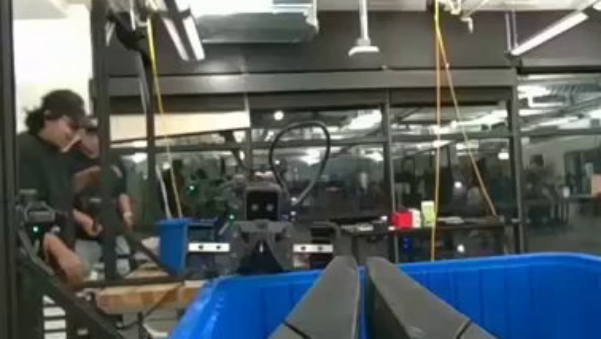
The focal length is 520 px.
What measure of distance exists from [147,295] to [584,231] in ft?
15.78

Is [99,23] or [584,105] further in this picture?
[584,105]

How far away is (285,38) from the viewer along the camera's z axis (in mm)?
5057

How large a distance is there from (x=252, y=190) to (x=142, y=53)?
207.8 centimetres

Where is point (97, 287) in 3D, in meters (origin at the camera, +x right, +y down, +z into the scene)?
(-0.704, 0.411, 1.821)

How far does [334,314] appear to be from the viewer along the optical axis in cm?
7.7

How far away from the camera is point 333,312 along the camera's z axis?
78 mm

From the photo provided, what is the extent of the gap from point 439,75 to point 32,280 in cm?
501.1

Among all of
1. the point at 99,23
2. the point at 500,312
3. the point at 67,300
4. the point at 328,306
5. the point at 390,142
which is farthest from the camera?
the point at 390,142

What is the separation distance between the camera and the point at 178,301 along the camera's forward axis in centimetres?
173.1

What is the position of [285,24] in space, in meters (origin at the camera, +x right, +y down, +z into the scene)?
(-0.133, -1.326, 4.836)

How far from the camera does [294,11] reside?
4592 millimetres

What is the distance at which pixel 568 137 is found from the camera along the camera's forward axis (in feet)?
17.24

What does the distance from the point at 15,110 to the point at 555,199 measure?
17.495ft

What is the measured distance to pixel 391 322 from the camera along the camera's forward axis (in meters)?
0.08

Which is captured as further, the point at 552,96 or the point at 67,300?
the point at 552,96

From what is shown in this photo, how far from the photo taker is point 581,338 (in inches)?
20.88

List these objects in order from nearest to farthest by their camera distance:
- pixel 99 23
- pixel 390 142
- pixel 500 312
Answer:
pixel 500 312
pixel 99 23
pixel 390 142

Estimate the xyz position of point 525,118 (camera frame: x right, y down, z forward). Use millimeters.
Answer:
(2331, -526, 5286)

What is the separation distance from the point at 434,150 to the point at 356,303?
5.24 meters

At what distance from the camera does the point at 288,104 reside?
525.1cm

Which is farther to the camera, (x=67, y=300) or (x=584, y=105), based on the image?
(x=584, y=105)

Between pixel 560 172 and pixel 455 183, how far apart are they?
112.0cm
